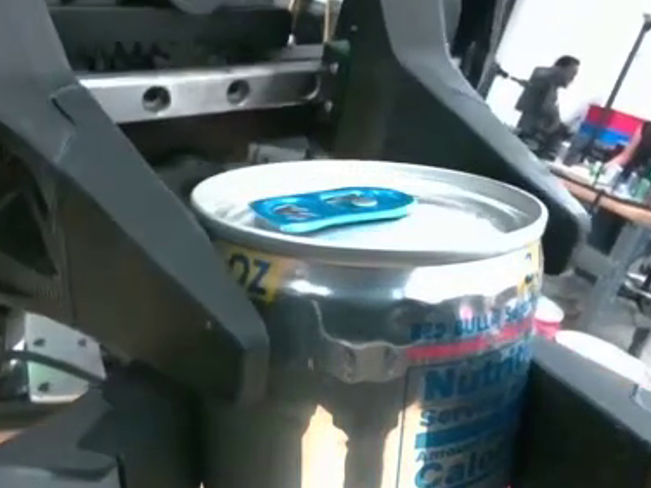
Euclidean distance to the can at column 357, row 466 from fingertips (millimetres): 41
